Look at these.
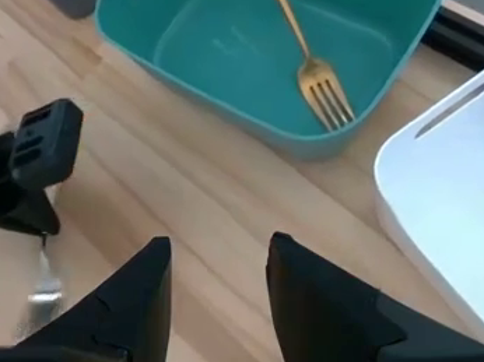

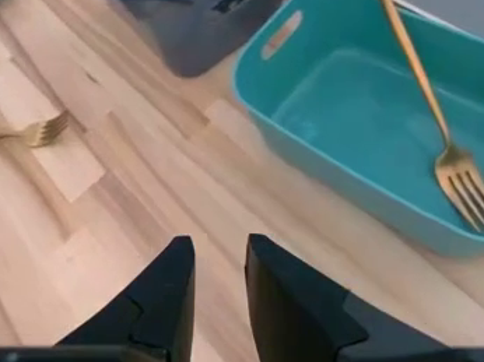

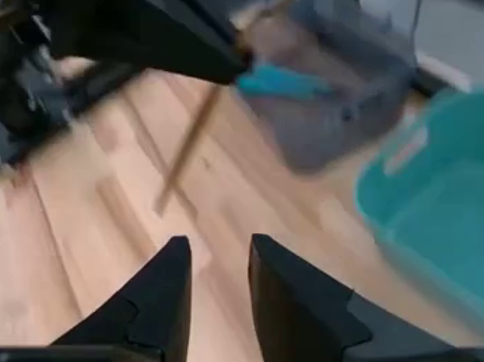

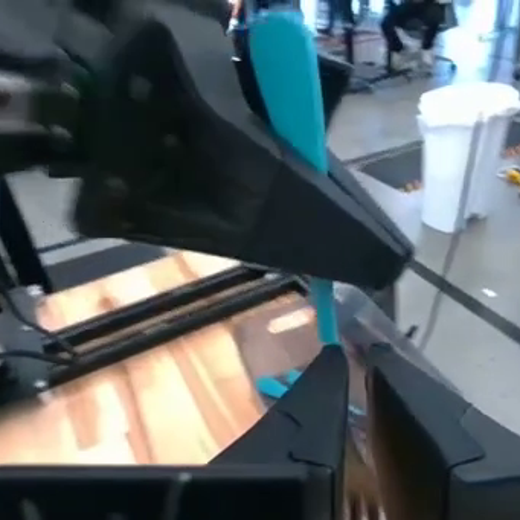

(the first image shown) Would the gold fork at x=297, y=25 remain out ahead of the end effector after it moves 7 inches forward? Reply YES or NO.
YES
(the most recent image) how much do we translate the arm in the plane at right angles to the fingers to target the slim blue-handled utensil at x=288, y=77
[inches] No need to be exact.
1 inch to the left, then 2 inches up
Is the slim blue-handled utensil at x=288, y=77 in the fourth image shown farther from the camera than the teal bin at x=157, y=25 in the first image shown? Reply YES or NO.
NO
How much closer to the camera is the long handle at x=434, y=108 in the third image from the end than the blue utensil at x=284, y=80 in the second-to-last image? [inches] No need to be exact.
8 inches
